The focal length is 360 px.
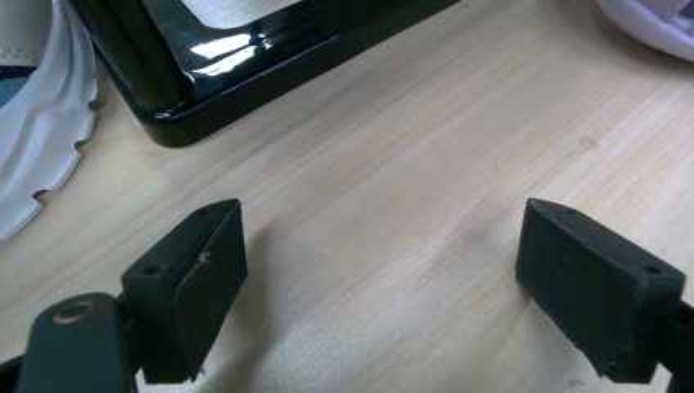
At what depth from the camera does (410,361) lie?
0.301ft

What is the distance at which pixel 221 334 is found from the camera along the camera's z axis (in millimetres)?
95

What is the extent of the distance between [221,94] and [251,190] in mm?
34

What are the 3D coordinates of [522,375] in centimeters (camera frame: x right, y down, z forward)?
(4.5, 4.6, 9.0)

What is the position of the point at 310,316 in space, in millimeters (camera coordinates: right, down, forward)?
(-10, 33, 97)

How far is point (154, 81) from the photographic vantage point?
106 millimetres

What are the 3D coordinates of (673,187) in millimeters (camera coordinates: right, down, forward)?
(107, -3, 116)

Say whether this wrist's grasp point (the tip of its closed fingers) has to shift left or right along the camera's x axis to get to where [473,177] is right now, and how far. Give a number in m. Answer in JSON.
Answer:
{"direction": "right", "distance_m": 0.032}

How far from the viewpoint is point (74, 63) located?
11.9 cm

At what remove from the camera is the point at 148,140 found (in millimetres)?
125

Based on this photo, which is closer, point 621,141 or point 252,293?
point 252,293

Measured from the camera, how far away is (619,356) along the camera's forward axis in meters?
0.060

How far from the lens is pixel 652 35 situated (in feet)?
0.433

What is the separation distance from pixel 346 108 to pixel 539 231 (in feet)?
0.260

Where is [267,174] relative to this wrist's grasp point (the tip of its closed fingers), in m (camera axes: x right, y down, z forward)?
(-0.036, -0.015, 0.005)

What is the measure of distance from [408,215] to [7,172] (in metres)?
0.118

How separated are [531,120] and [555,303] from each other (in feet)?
0.253

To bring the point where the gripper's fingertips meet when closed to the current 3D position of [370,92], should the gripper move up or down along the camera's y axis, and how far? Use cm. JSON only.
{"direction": "up", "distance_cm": 4.7}

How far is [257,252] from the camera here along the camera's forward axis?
0.346ft

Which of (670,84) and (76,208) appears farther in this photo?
(670,84)

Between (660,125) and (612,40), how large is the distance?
47 millimetres

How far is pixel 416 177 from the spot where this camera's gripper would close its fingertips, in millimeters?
20

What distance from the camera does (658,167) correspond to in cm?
12.0

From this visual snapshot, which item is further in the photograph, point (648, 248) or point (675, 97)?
point (675, 97)

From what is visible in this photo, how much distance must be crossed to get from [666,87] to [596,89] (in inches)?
1.09
